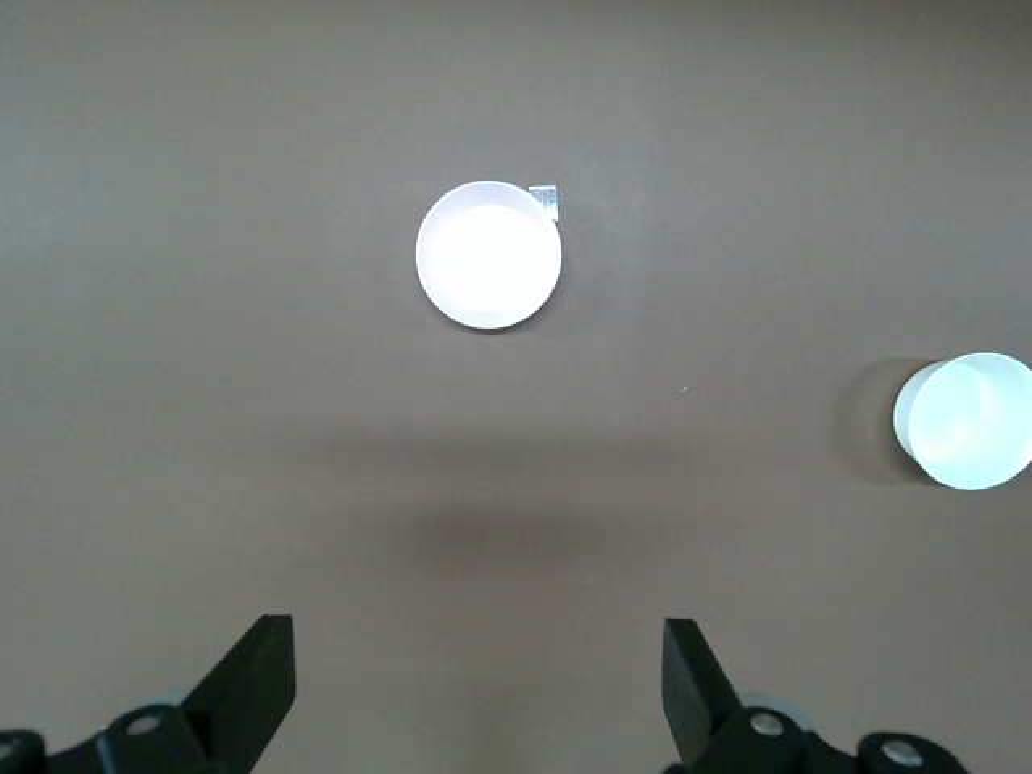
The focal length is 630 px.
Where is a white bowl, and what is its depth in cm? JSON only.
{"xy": [489, 250], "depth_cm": 54.5}
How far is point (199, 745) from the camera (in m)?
0.101
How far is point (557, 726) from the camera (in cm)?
61.4
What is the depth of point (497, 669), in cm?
60.6
